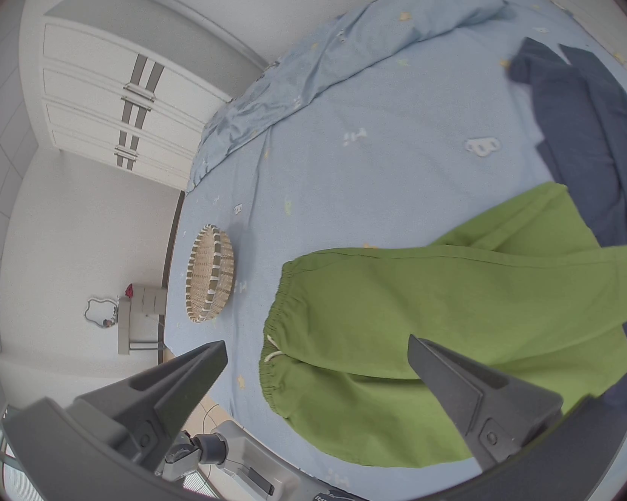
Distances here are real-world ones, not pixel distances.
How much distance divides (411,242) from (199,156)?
1147mm

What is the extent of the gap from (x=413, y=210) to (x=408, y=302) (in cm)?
13.0

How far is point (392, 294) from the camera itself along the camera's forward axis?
0.729ft

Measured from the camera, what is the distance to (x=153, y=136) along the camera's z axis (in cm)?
115.9

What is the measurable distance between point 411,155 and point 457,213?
0.387ft

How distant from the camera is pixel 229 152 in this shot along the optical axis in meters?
0.731

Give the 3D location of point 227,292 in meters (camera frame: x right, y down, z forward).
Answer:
(-0.212, 0.106, 0.456)

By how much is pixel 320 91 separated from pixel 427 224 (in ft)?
1.520

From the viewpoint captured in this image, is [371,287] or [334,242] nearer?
[371,287]

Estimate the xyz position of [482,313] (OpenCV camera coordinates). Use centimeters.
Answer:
(16.6, 6.2, 15.0)

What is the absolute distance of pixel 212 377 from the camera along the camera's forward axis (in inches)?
2.84

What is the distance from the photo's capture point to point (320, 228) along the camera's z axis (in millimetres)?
355

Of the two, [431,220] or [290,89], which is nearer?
[431,220]

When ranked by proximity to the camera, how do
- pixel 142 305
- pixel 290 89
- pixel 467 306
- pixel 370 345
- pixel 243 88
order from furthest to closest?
pixel 142 305 > pixel 243 88 > pixel 290 89 > pixel 370 345 > pixel 467 306

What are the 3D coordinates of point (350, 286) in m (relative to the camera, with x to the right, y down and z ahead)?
(0.051, 0.051, 0.266)

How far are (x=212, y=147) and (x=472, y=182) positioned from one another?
0.976 metres

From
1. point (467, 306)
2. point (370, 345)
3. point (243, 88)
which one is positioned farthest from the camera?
point (243, 88)

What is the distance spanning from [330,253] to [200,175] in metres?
0.984

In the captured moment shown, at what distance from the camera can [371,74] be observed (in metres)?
0.350

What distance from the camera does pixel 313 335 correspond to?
26.7cm

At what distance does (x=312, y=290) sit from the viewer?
311mm

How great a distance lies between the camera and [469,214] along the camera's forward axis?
8.10 inches

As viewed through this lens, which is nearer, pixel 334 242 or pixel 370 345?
pixel 370 345
